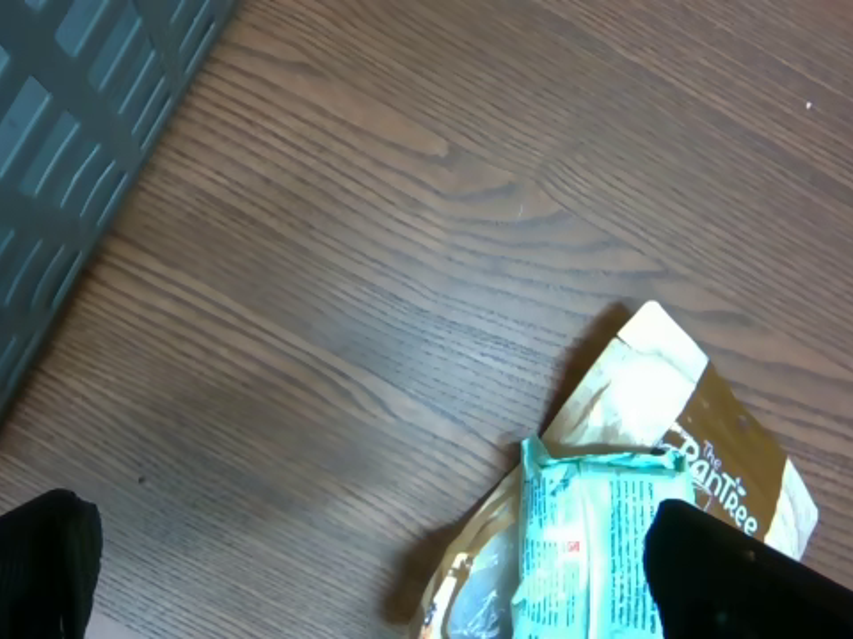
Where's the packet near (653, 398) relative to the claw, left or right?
Right.
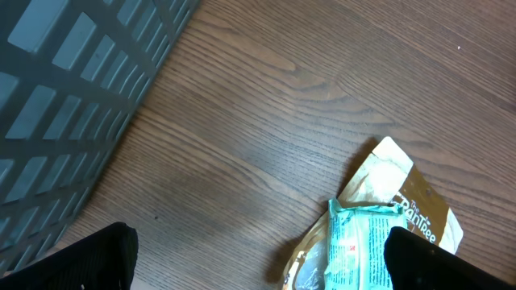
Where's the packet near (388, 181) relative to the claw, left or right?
Right.
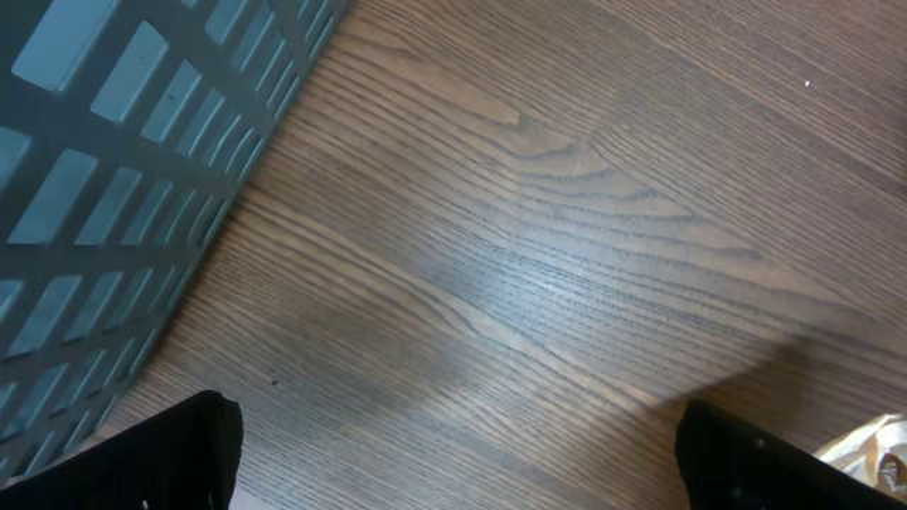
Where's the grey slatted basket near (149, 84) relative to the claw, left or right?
Left.
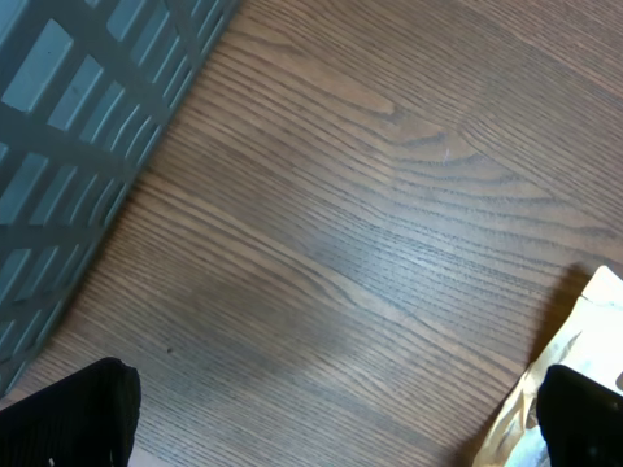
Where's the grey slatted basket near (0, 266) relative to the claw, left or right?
Left.
